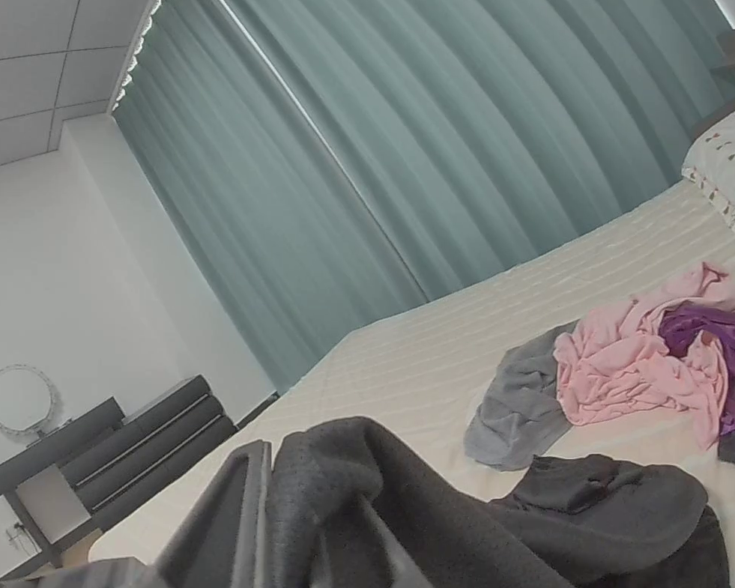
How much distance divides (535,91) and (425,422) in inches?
50.04

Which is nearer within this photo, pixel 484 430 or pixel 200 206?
pixel 484 430

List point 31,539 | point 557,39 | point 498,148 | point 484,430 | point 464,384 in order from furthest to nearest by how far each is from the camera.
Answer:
point 31,539 > point 498,148 > point 557,39 > point 464,384 > point 484,430

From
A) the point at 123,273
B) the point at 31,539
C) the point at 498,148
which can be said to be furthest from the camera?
the point at 123,273

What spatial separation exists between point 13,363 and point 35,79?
2014 millimetres

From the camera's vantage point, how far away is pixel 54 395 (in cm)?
209.5

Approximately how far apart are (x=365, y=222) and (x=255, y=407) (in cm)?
172.4

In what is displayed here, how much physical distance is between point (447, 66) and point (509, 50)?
0.26 meters

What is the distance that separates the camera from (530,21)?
123.4cm

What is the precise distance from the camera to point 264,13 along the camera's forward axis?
1.66 metres

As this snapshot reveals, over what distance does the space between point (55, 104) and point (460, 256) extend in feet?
9.91

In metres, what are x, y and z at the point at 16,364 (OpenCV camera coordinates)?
(-2.342, 0.569, 1.955)

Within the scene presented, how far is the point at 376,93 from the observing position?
5.365 ft

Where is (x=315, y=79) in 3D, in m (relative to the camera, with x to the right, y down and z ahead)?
(-0.221, -1.046, 1.724)

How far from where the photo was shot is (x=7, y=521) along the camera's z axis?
1.63 metres

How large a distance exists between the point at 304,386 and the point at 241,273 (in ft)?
4.58

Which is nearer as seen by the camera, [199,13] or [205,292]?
[199,13]

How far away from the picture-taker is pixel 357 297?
2.22 m

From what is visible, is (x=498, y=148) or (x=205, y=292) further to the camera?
(x=205, y=292)

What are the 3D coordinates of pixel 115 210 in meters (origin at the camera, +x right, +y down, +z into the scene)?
(-1.904, -0.612, 2.491)

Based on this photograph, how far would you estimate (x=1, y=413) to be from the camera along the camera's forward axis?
1.80 metres

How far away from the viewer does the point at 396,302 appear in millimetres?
2105

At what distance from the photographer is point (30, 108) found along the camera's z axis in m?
1.91
